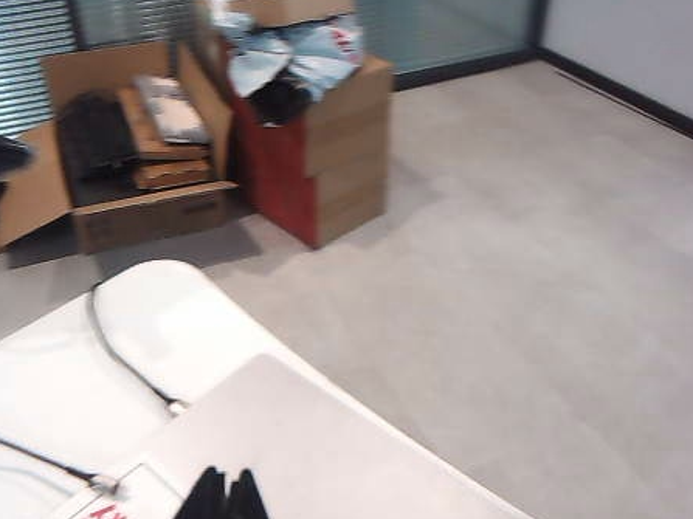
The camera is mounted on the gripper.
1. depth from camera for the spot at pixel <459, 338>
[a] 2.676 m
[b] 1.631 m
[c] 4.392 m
b
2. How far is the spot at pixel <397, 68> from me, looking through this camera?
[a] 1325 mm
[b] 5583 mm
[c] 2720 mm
c
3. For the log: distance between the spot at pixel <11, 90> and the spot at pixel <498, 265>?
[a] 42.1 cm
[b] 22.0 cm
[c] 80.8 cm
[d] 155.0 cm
d
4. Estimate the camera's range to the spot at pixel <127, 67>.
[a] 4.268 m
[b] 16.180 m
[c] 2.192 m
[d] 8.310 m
c
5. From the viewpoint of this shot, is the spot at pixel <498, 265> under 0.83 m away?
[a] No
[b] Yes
a
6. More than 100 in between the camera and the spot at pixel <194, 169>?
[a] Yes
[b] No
b
